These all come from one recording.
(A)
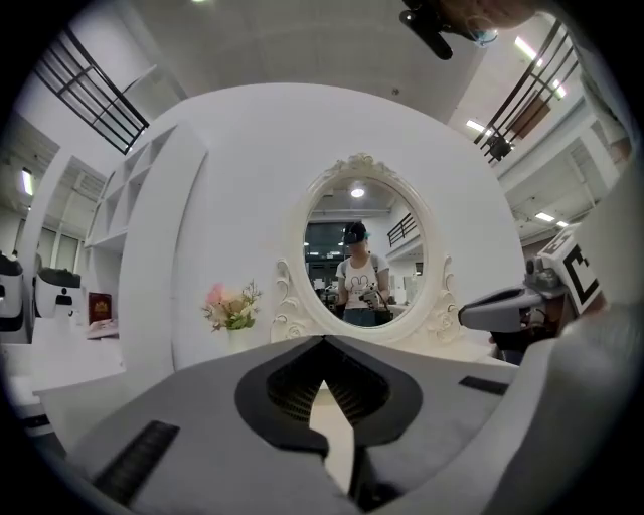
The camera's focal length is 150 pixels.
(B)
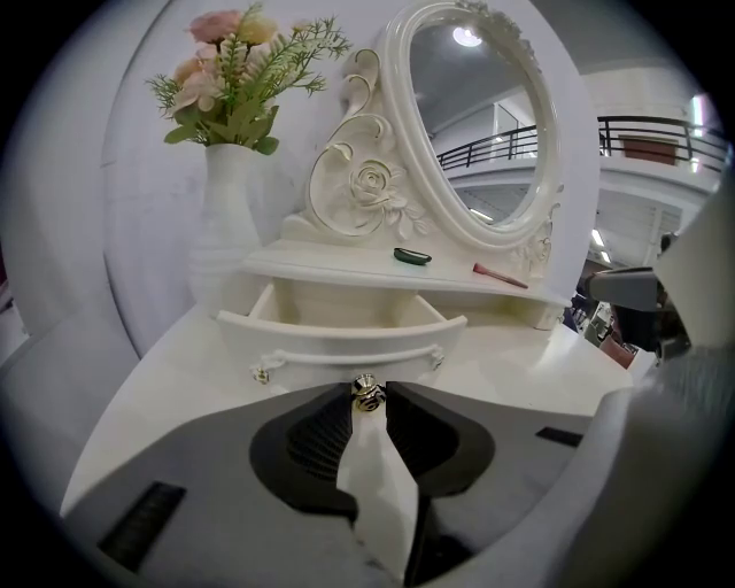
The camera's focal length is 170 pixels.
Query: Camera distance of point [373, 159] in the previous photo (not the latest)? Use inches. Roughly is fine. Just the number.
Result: 21
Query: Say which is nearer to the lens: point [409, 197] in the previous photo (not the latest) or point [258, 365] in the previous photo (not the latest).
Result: point [258, 365] in the previous photo (not the latest)
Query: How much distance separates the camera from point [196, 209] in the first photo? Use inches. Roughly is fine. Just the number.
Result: 24
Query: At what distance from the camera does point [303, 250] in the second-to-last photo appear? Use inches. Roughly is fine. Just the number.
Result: 20
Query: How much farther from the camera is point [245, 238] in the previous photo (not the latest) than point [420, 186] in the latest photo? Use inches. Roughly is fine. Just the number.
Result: 12
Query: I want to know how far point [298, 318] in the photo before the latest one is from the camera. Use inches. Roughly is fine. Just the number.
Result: 18
